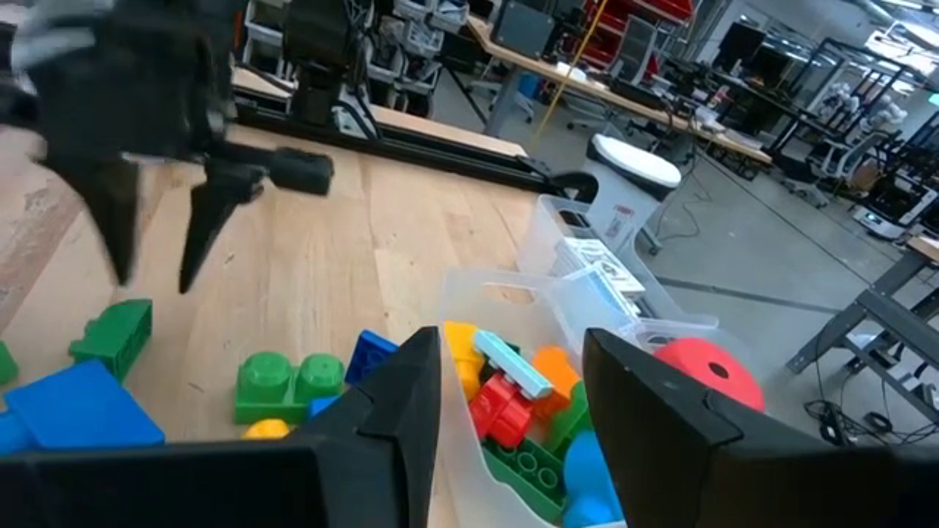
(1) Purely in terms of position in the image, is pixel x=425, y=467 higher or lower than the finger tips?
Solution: Lower.
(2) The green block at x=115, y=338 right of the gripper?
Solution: No.
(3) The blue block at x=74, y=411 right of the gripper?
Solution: No.
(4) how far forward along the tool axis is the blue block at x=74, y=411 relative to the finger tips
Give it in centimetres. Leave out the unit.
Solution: 8.7
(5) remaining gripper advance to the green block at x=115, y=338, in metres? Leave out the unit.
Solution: 0.135
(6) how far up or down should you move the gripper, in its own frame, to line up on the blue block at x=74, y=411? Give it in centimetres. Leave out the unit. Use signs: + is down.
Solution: 8.6
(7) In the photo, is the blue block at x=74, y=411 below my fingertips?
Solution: Yes.
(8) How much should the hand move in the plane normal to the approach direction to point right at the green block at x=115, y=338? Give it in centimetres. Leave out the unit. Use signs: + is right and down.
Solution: -21.1, 7.4
